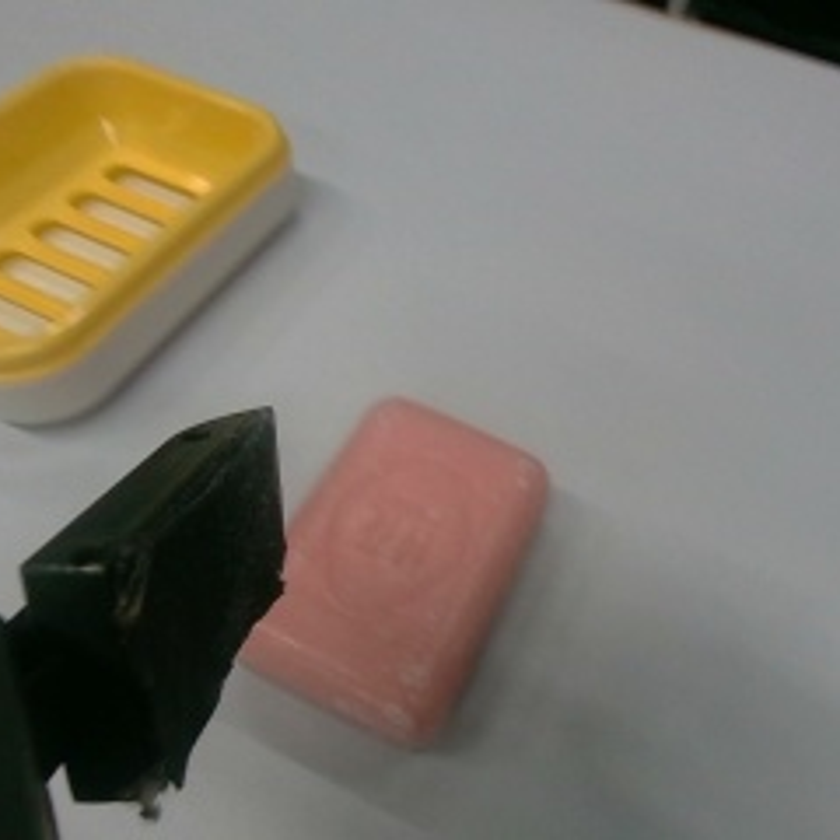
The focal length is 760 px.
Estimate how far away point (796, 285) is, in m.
0.28
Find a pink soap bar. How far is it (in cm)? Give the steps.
Location: (418, 516)
Edge pixels: (330, 707), (460, 424)
Apparent span = √((460 - 330)² + (707 - 424)²) = 311 px
Physical span ≈ 7.4 cm
Depth = focal length · physical span / apparent span = 760 · 7.4 / 311 = 18.1 cm
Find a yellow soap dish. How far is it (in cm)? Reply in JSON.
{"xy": [12, 260], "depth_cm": 24.0}
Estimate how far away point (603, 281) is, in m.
0.27
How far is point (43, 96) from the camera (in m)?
0.26
